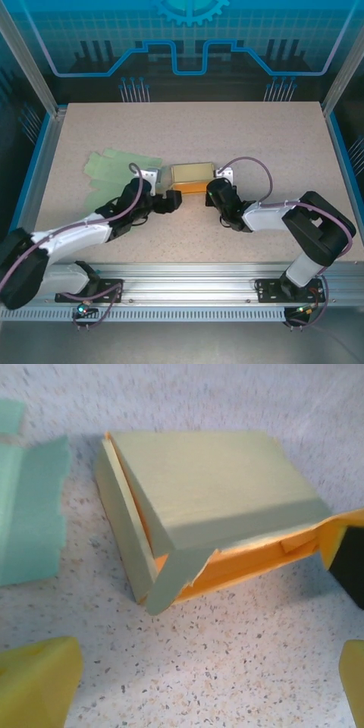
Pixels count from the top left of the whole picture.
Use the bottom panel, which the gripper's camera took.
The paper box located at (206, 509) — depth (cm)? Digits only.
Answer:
17.5
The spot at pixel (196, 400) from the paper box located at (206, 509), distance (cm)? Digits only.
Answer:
18.0
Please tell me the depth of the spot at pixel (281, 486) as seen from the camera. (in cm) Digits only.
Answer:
21.4
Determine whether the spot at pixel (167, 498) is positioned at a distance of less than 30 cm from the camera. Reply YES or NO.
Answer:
YES.
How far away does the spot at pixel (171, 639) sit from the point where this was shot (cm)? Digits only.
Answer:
19.7
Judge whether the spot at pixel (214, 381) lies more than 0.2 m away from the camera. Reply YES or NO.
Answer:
YES.
